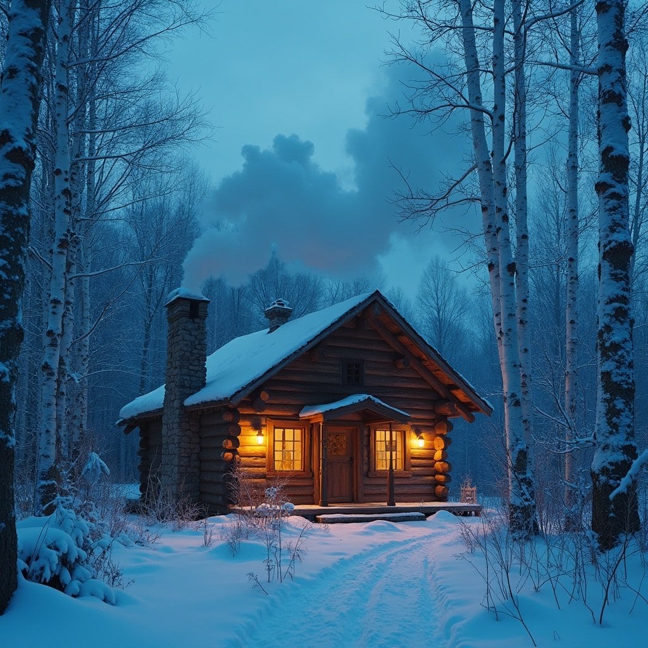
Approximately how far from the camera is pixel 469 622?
18.3ft

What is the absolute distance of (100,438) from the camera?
19.9 metres

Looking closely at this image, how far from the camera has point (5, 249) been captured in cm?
499

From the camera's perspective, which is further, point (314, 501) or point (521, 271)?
point (314, 501)

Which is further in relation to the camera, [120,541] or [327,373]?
[327,373]

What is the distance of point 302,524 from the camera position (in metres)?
13.1

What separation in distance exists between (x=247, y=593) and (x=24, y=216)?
14.5ft

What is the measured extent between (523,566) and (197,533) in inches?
245

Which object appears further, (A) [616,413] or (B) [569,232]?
(B) [569,232]

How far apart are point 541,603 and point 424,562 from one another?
404 cm

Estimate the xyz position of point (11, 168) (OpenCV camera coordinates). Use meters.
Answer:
(-2.58, -1.28, 5.14)

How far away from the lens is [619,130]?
23.1 ft

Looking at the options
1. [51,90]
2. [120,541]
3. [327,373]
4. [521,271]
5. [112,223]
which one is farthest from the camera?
[112,223]

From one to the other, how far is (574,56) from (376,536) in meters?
11.0

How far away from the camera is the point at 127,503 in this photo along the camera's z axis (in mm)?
18734

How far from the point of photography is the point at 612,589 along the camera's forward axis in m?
5.45

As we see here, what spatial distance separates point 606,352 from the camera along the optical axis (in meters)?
6.73

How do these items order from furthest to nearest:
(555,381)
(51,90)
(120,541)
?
1. (555,381)
2. (51,90)
3. (120,541)

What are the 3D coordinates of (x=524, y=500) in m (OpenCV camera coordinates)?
(2.97, 2.62, 9.24)

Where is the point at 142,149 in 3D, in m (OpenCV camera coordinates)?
(-3.48, -3.35, 11.94)

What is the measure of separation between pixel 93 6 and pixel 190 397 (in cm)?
945

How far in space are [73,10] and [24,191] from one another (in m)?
7.37

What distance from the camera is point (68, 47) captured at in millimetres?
10523
